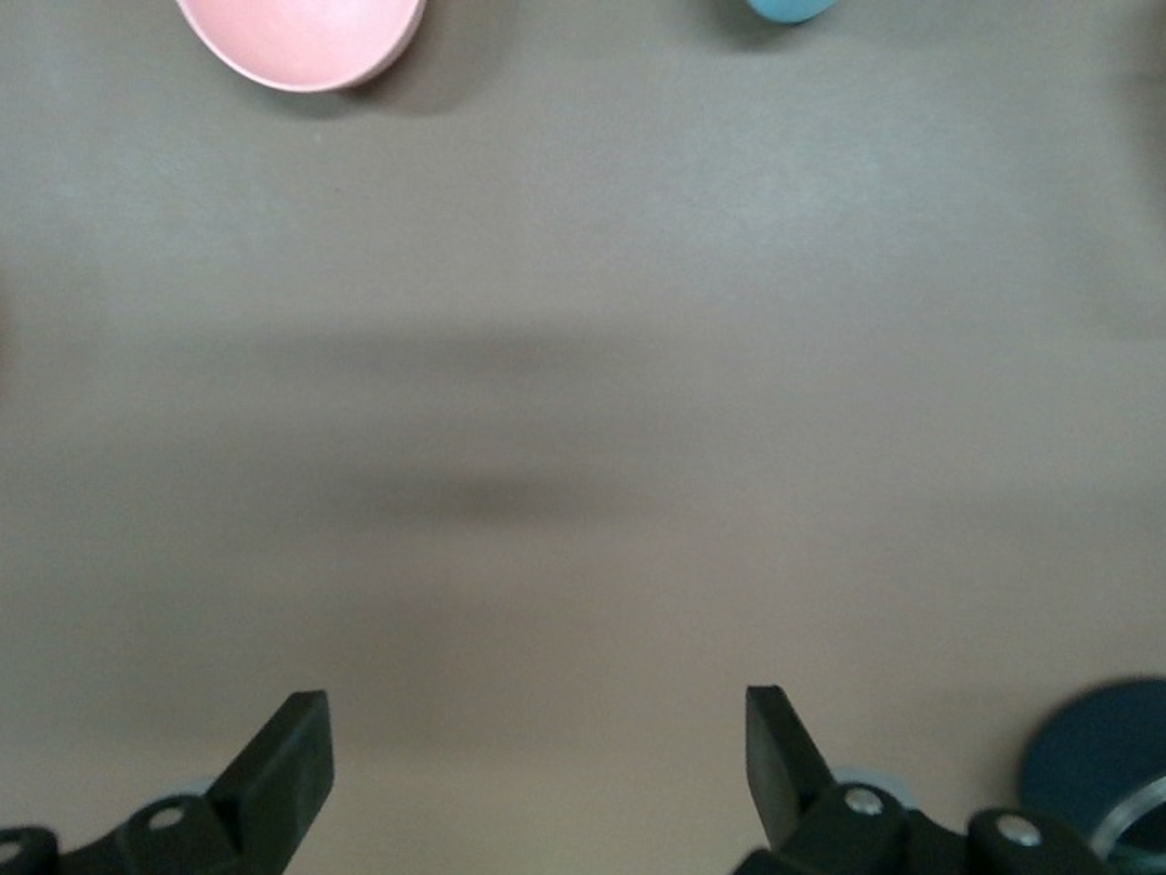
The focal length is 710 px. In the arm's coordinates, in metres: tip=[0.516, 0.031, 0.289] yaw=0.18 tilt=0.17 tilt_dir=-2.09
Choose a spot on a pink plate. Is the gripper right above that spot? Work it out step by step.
Pink plate: at (285, 44)
Going straight down, the gripper lands at: (615, 423)
Offset right in the picture ≈ -0.180 m
Offset up in the picture ≈ 0.219 m
Picture right, in the arm's axes = (cos(yaw), sin(yaw)) = (cos(0.18), sin(0.18)) = (0.984, 0.179)
Picture up, in the arm's axes = (-sin(yaw), cos(yaw)) = (-0.179, 0.984)
Move = offset right × picture right + offset up × picture up = -0.180 × (0.984, 0.179) + 0.219 × (-0.179, 0.984) = (-0.216, 0.183) m
New position = tip + move = (0.516, 0.031) + (-0.216, 0.183) = (0.300, 0.214) m
Length of the move = √((-0.216)² + 0.183²) = 0.283 m
Lined up (within 0.02 m)? 0.283 ≥ 0.02, so no
